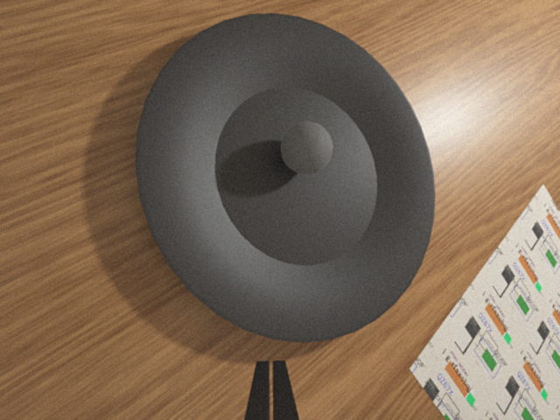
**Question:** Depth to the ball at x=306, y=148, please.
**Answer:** 25.3 cm.

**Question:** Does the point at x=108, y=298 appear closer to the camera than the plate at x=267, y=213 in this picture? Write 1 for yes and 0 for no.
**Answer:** 1

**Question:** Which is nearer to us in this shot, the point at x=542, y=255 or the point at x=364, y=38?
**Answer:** The point at x=364, y=38.

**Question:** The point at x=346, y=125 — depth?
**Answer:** 31.6 cm.

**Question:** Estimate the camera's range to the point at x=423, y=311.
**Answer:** 32.7 cm.

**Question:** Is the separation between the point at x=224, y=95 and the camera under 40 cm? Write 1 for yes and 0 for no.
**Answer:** 1

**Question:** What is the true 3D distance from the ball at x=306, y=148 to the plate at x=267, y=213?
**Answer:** 5.8 cm.

